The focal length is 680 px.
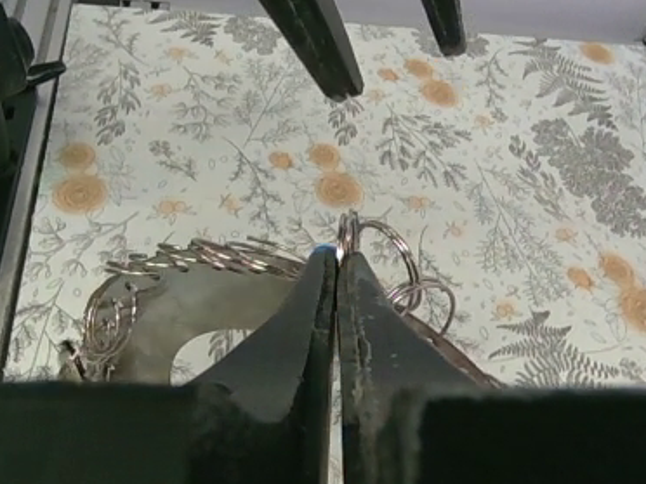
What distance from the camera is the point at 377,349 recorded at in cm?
9.3

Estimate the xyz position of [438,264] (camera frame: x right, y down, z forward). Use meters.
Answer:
(0.090, 0.017, 0.534)

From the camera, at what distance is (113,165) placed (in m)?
0.540

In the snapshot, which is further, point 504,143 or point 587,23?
point 587,23

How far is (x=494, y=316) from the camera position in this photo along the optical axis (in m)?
0.513

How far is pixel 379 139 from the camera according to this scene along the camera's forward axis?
0.612 m

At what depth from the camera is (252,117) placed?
0.602 meters

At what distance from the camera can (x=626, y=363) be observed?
1.661ft

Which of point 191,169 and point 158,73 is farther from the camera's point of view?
point 158,73

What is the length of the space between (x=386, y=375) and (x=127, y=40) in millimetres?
624

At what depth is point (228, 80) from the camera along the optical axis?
628 mm

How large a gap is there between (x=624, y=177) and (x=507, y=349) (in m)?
0.252

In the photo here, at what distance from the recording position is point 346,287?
124mm

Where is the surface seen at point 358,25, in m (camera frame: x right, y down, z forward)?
(0.039, -0.236, 0.721)

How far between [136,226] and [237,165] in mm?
101

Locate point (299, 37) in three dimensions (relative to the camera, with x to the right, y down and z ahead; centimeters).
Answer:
(-0.5, -4.2, 13.5)

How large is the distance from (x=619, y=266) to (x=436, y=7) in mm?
494

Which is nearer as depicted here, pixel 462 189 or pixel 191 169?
pixel 191 169

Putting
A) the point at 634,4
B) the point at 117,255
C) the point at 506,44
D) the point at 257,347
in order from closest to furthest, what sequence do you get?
the point at 257,347
the point at 117,255
the point at 506,44
the point at 634,4

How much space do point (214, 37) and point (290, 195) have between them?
0.711 feet

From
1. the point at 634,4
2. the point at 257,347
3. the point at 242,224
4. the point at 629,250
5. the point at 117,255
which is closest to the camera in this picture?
the point at 257,347

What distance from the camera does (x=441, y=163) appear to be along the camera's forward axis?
60.7 cm

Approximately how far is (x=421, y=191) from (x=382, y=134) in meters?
0.074
